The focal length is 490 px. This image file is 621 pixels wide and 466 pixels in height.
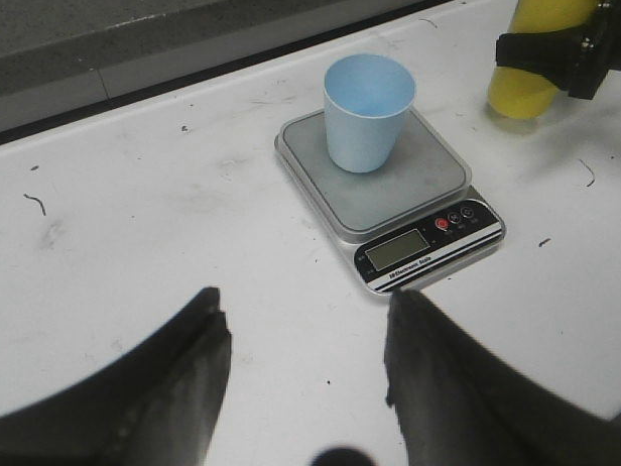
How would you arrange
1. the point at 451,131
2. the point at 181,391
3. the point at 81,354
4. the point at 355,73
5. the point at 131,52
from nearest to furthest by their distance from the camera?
the point at 181,391, the point at 81,354, the point at 355,73, the point at 131,52, the point at 451,131

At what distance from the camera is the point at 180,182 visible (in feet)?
1.571

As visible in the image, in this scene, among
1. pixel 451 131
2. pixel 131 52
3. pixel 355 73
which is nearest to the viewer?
pixel 355 73

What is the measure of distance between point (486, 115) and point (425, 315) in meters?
0.496

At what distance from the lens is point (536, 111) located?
49.7 centimetres

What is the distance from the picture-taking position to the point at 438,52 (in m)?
0.604

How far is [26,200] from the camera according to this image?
461 millimetres

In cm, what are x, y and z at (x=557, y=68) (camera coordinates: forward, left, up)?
(41.1, -20.8, 13.8)

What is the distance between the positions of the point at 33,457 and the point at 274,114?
50.3 centimetres

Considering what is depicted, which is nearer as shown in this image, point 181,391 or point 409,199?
point 181,391

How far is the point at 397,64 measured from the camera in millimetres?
402

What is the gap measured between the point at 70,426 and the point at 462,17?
2.285 ft

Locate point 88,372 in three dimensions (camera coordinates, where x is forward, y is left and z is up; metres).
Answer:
(0.379, 0.166, -0.104)

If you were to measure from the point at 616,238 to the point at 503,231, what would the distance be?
11.6cm

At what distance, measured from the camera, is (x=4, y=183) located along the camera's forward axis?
1.541 ft

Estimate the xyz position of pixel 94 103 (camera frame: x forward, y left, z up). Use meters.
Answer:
(0.524, 0.229, 0.138)

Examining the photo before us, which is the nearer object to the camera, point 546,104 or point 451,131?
point 546,104

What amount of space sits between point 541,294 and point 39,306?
1.366 ft

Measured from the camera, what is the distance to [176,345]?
0.300 ft

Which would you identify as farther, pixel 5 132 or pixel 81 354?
pixel 5 132

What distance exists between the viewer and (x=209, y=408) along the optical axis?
106 mm

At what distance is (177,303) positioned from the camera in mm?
413

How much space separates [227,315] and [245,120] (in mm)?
223
